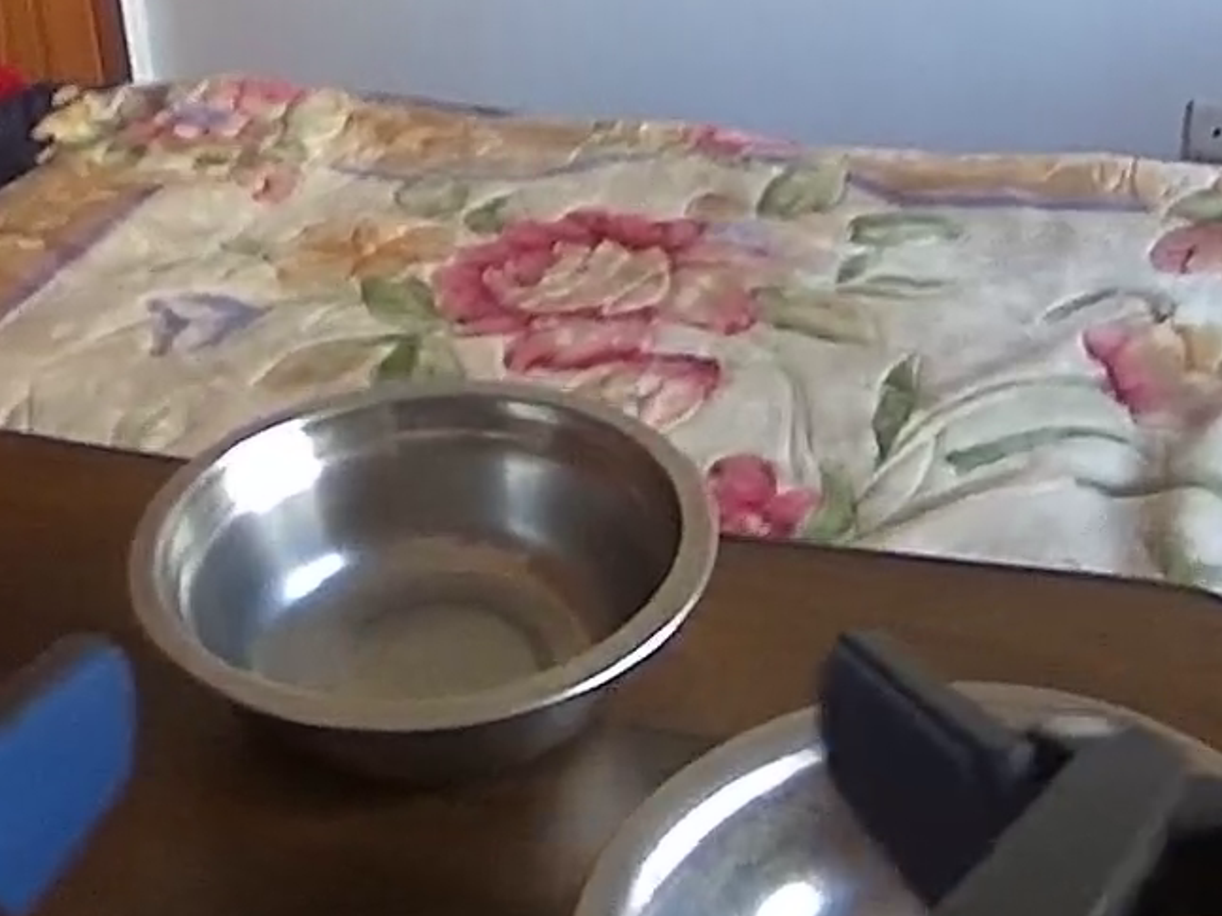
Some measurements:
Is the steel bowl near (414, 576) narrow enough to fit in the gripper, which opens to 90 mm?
no

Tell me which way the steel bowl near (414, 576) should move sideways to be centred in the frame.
right

